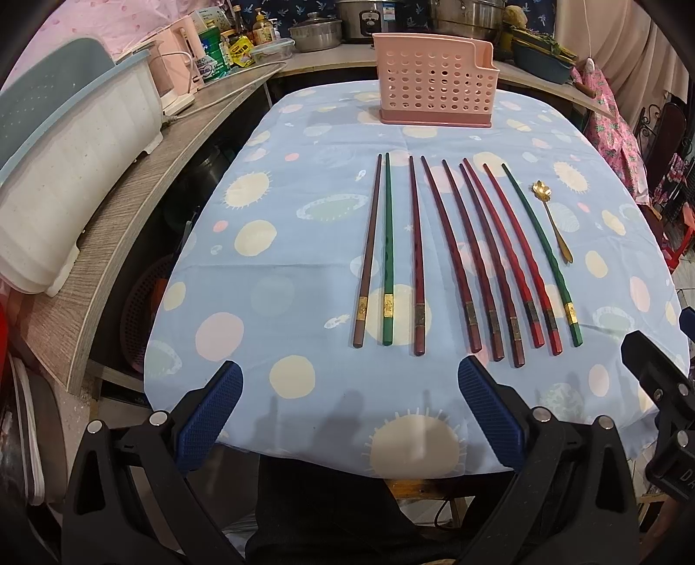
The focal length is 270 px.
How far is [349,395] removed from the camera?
176 millimetres

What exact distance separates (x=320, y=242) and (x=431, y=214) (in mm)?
112

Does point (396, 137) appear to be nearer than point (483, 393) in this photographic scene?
No

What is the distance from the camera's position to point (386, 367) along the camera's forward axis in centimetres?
18.4

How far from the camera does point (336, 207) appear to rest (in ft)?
0.889

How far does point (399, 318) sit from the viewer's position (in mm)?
202

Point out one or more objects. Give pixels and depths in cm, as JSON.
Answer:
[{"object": "pink perforated caddy", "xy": [434, 83], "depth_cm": 28.7}, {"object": "pale blue cloth", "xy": [304, 270], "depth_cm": 23.6}]

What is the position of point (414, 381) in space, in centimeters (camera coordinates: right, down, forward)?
(4.7, 7.1, 17.6)

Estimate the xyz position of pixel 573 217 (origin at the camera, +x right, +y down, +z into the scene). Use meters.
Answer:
(0.270, -0.076, 0.229)

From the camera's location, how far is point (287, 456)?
0.160 metres

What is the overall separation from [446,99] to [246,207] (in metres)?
0.322

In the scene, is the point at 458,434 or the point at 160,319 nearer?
the point at 458,434

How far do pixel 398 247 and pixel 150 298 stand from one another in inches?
23.14

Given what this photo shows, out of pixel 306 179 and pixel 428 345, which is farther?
pixel 306 179

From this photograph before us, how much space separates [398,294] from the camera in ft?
0.699

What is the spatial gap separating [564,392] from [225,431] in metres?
0.270

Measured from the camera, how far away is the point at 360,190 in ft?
0.919

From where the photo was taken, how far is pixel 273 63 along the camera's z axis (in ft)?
1.680
